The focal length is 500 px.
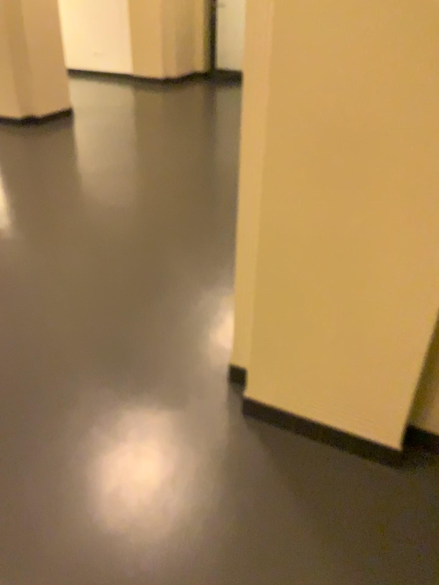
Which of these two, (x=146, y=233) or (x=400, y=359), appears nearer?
(x=400, y=359)

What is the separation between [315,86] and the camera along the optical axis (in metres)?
1.19

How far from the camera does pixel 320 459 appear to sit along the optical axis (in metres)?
1.69

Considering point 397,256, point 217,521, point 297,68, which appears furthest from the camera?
point 217,521

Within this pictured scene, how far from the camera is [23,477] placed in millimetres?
1615

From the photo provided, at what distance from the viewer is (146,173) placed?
4203mm

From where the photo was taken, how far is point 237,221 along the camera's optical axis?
158cm

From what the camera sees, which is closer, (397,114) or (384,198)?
(397,114)

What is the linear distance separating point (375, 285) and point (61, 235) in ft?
7.58

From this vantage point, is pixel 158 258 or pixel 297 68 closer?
pixel 297 68

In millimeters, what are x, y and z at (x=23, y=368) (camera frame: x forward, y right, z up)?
(2062, -811, -339)

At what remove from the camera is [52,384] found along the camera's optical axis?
199 centimetres

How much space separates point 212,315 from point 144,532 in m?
1.14

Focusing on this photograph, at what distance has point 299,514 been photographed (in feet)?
4.99

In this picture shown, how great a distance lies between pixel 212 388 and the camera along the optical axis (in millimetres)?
1988

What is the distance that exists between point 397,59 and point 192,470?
4.36ft

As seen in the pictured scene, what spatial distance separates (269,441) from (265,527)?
0.33 meters

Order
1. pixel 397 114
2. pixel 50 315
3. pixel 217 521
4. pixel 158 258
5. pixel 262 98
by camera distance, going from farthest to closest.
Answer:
1. pixel 158 258
2. pixel 50 315
3. pixel 217 521
4. pixel 262 98
5. pixel 397 114

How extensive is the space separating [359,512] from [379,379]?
1.37ft

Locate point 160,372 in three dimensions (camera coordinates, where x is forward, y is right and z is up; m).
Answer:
(2.06, -0.24, -0.36)

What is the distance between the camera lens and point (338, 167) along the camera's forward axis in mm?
1249

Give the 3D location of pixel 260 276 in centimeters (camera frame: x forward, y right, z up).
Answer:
(151, 13, 3)

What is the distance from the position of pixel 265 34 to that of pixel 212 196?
247 cm
